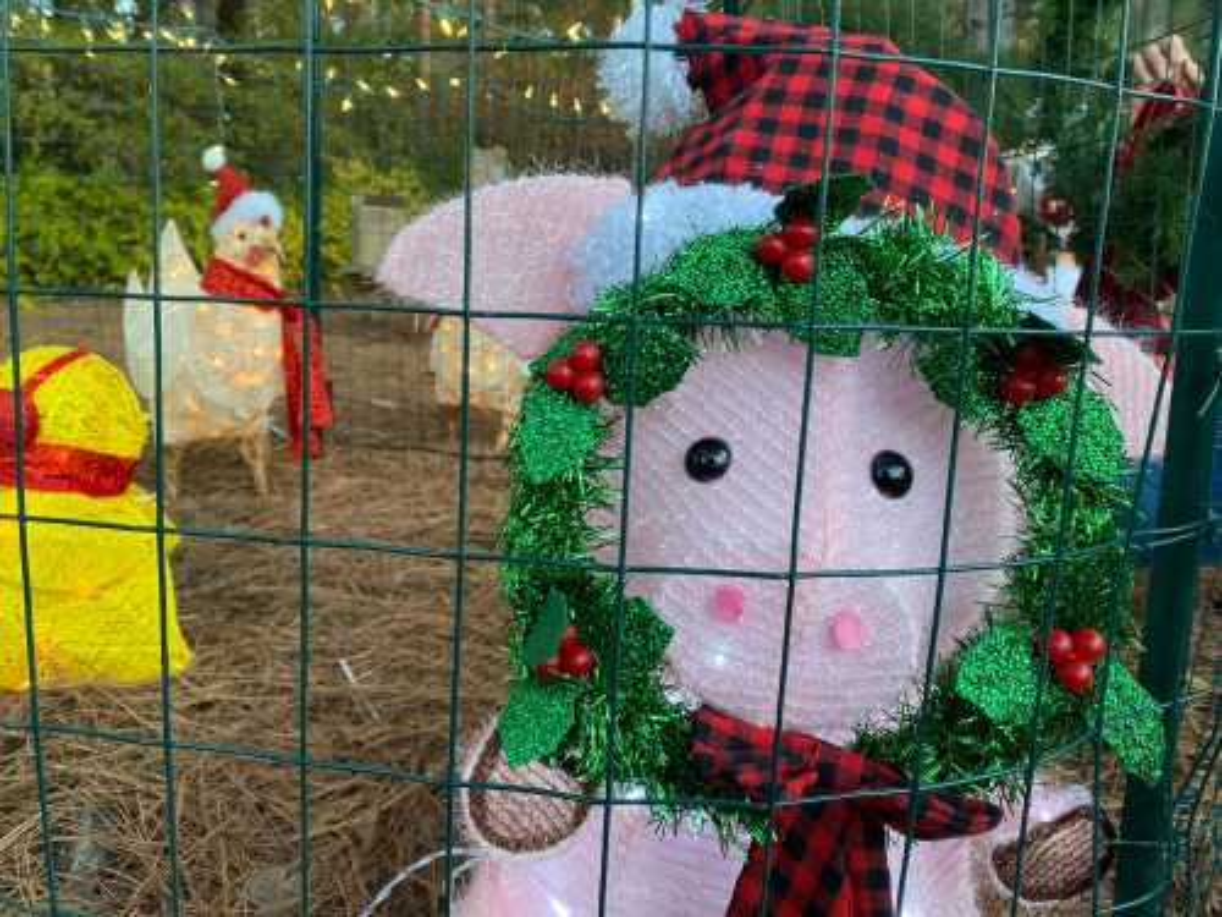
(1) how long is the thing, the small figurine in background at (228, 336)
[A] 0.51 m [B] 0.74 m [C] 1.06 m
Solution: A
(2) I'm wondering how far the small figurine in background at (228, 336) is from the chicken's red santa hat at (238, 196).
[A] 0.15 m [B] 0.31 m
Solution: B
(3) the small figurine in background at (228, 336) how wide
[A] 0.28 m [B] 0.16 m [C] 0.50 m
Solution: A
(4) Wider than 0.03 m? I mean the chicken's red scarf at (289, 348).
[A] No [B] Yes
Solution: B
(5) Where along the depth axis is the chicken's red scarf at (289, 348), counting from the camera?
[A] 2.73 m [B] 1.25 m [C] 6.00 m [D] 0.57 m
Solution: A
